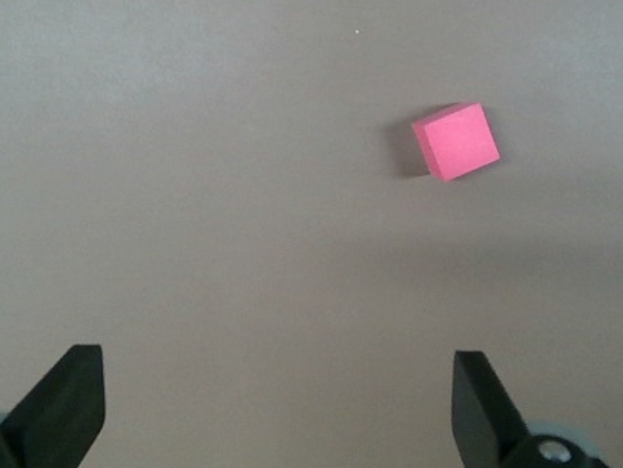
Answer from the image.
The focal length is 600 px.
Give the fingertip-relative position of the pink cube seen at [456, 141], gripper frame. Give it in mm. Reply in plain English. Move the gripper 145 mm to the right, 42 mm up and 417 mm forward.
